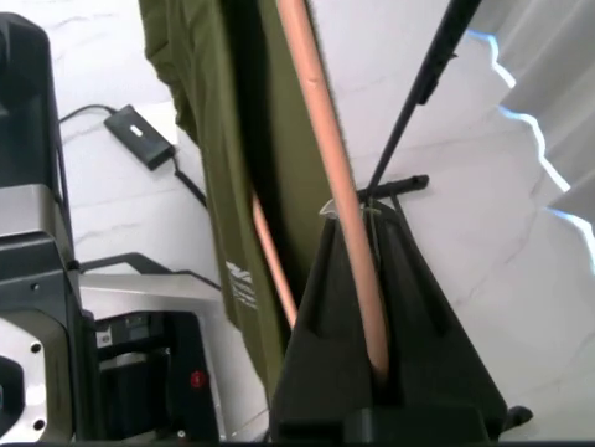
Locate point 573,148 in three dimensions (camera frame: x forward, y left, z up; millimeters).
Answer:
(1203, -878, 239)

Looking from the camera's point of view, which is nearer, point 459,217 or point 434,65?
point 434,65

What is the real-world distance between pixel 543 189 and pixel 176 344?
1.208 m

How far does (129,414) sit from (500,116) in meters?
1.410

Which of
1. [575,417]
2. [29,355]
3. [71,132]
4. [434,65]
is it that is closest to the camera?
[29,355]

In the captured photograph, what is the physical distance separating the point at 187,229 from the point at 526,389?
1024 mm

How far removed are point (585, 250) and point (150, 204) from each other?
133.4cm

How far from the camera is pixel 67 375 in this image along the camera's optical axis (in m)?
0.357

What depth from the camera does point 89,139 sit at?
1.212m

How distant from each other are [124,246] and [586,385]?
1.322 m

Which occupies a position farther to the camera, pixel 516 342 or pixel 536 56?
pixel 536 56

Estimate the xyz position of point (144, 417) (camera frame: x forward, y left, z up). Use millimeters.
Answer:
(761, 283, -361)

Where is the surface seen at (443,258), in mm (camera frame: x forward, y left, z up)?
(1165, -435, -105)

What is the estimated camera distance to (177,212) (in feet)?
3.805

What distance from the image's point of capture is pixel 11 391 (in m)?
0.335

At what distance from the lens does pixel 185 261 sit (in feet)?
3.651

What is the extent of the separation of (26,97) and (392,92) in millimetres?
1189

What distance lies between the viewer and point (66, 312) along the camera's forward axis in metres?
0.366

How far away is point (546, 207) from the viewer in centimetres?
124.8

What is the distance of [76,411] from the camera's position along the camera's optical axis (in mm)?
358

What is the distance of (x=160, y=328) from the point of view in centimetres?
83.2

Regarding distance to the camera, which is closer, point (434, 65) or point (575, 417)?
point (434, 65)

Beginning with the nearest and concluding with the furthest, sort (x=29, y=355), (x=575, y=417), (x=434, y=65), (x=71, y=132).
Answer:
(x=29, y=355) → (x=434, y=65) → (x=575, y=417) → (x=71, y=132)
